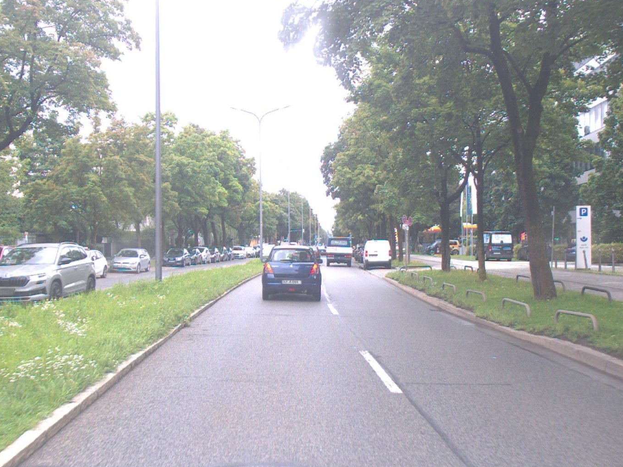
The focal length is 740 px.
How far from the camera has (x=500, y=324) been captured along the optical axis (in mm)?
14529

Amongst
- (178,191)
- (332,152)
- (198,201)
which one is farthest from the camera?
(198,201)

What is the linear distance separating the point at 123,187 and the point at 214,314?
1233 inches

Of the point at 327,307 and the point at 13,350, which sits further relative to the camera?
the point at 327,307

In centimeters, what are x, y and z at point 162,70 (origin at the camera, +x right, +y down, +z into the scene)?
(-392, -408, 1937)

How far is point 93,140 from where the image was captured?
43.9 m

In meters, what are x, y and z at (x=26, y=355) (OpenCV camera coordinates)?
(-2.82, 1.15, 7.22)

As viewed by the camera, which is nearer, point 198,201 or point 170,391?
point 170,391

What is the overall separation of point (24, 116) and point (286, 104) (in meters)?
20.4

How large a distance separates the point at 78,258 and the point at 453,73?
11.2m

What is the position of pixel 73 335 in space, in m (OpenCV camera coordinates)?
(-3.07, 1.25, 9.44)

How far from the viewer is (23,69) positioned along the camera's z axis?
1220 inches

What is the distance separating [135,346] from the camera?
31.4ft

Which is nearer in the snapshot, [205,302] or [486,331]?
[486,331]

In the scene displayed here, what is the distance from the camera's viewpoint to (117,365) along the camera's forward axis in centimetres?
820

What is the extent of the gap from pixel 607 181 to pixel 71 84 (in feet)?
114

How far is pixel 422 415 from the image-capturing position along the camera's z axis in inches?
263

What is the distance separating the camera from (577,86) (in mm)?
22926

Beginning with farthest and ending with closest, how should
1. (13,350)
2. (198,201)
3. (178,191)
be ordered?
(198,201), (178,191), (13,350)

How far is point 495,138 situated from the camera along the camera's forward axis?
2326 cm

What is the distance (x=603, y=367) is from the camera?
9.68 meters

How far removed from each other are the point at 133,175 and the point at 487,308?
3503 cm

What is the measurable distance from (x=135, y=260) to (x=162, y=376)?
38.3m
